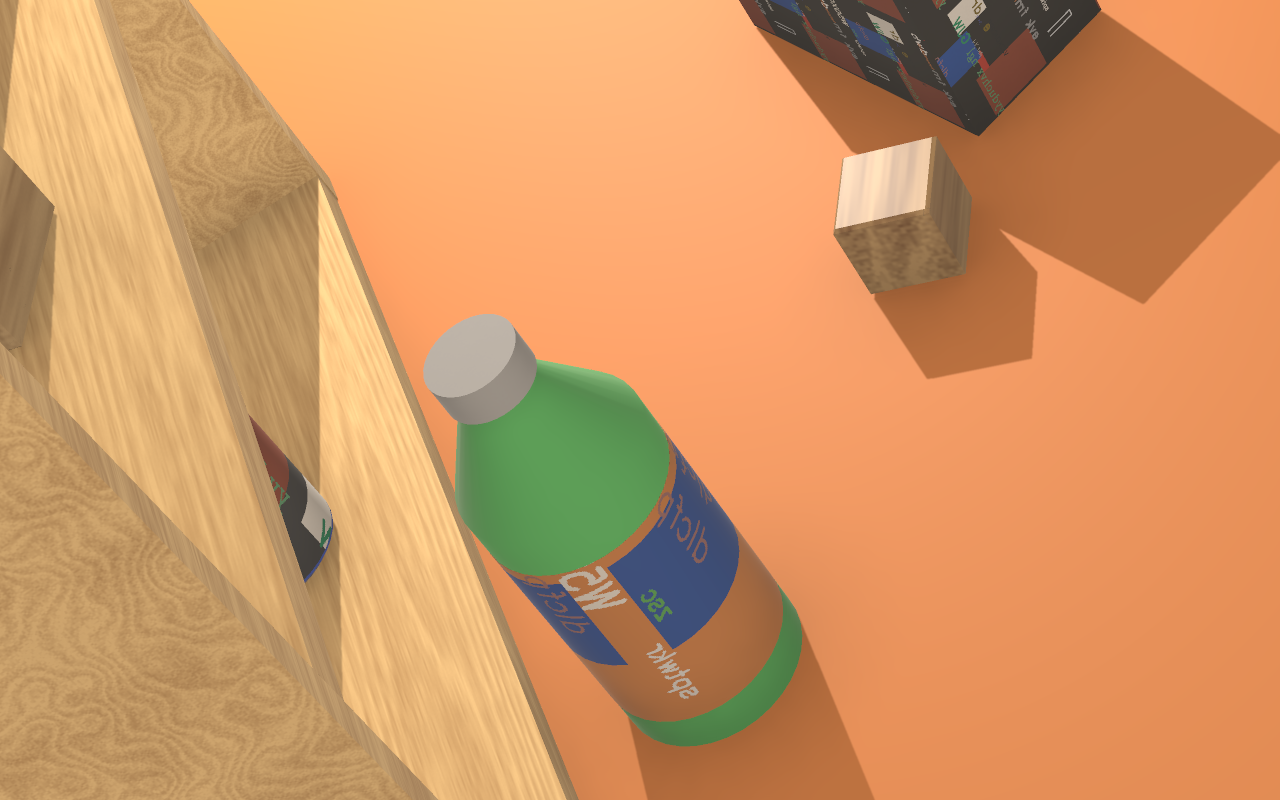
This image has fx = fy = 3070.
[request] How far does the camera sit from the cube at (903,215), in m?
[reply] 1.018m
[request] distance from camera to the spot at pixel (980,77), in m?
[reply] 1.064m
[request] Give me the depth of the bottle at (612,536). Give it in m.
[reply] 0.892m
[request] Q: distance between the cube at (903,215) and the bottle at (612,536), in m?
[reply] 0.188m
